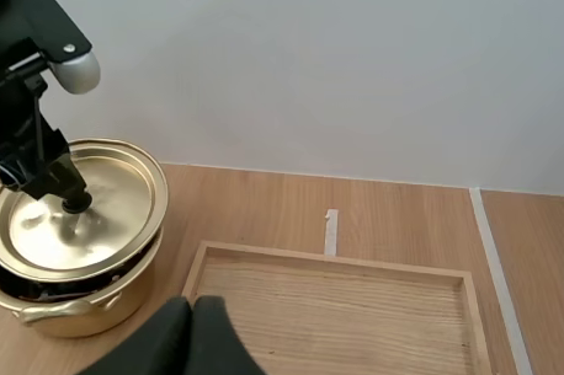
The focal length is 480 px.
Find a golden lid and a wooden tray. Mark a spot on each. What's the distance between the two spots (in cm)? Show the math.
Golden lid: pixel (46, 245), depth: about 41.9 cm
Wooden tray: pixel (374, 344), depth: about 40.9 cm
Difference in the image plane: about 29.8 cm
Depth difference = 41.9 - 40.9 = 1.0 cm
Straight-line distance = sqrt(difference in the image plane^2 + depth difference^2) = sqrt(29.8^2 + 1.0^2) = 29.8 cm
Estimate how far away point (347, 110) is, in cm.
53.0
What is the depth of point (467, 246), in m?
0.499
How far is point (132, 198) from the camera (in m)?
0.464
